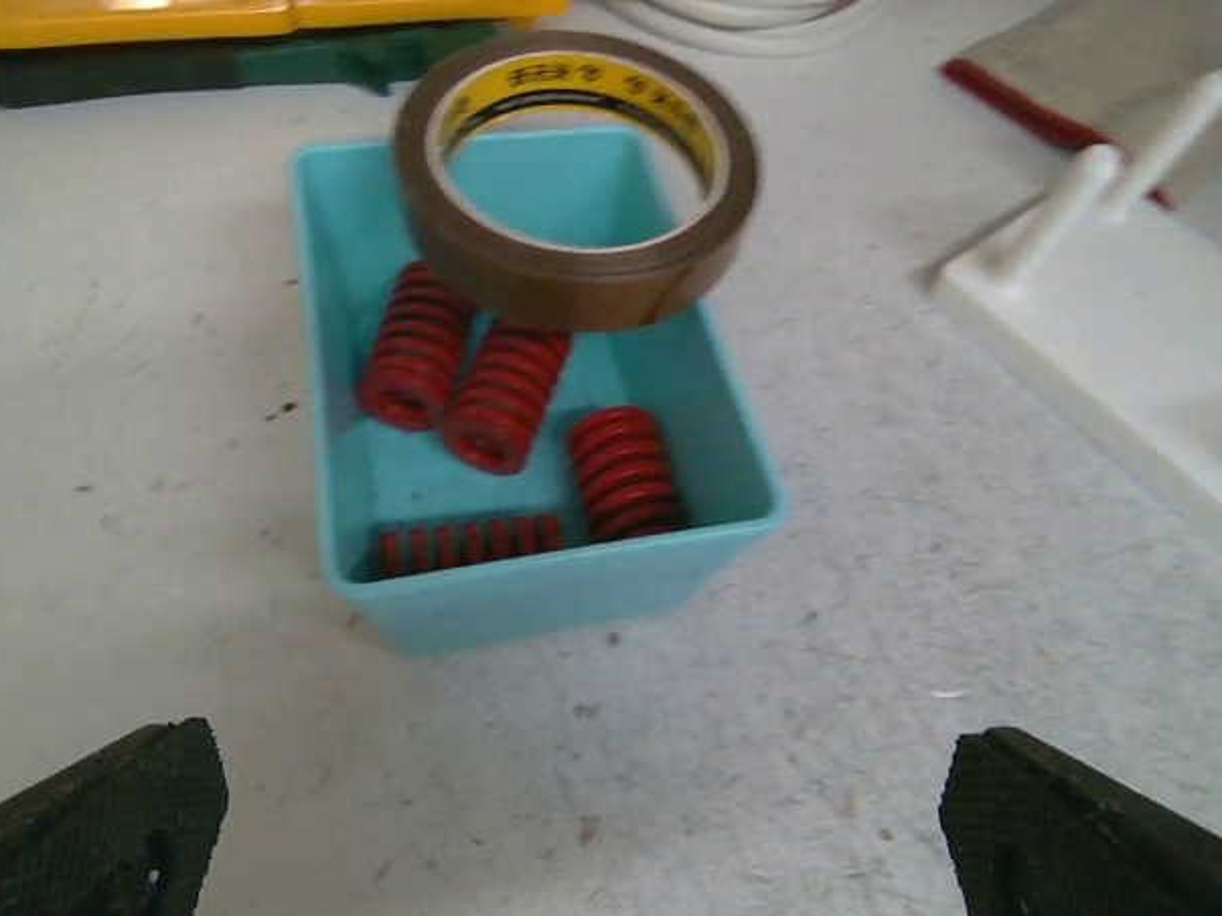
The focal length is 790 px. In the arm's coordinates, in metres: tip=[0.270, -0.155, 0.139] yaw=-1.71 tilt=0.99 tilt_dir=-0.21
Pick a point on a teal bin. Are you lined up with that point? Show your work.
Teal bin: pixel (580, 187)
Spot straight below the gripper: (541, 876)
Gap right in the image ≈ 0.003 m
Gap up in the image ≈ 0.200 m
Image right, in the arm's axes = (cos(yaw), sin(yaw)) = (cos(-1.71), sin(-1.71)) = (-0.139, -0.990)
Image up, in the arm's axes = (-sin(yaw), cos(yaw)) = (0.990, -0.139)
Move = gap right × image right + gap up × image up = 0.003 × (-0.139, -0.990) + 0.200 × (0.990, -0.139) = (0.198, -0.031) m
Goal = tip + move = (0.270, -0.155) + (0.198, -0.031) = (0.468, -0.186) m
Length of the move = √(0.198² + (-0.031)²) = 0.200 m
Lined up (within 0.02 m)? 0.200 ≥ 0.02, so no
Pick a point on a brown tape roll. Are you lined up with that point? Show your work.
Brown tape roll: pixel (548, 284)
Spot straight below the gripper: (541, 876)
Gap right in the image ≈ -0.007 m
Gap up in the image ≈ 0.122 m
Image right, in the arm's axes = (cos(yaw), sin(yaw)) = (cos(-1.71), sin(-1.71)) = (-0.139, -0.990)
Image up, in the arm's axes = (-sin(yaw), cos(yaw)) = (0.990, -0.139)
Move = gap right × image right + gap up × image up = -0.007 × (-0.139, -0.990) + 0.122 × (0.990, -0.139) = (0.122, -0.010) m
Goal = tip + move = (0.270, -0.155) + (0.122, -0.010) = (0.392, -0.165) m
Length of the move = √(0.122² + (-0.010)²) = 0.122 m
Lined up (within 0.02 m)? 0.122 ≥ 0.02, so no
